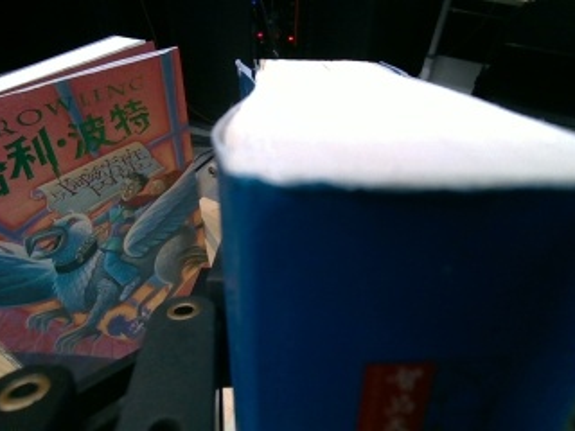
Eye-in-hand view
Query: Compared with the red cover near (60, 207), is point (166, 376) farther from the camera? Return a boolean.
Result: false
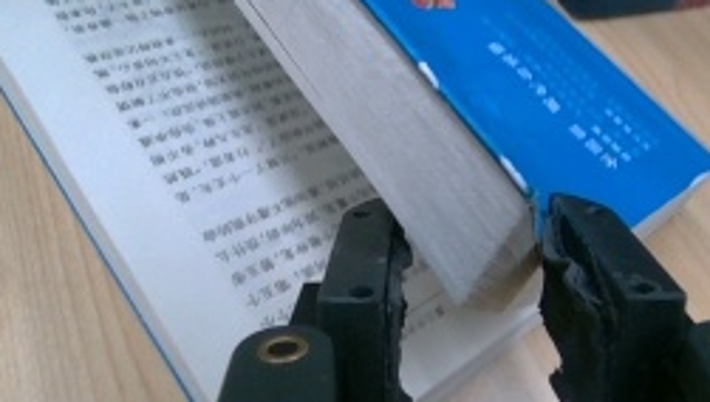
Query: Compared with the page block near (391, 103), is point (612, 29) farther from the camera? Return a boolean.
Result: true
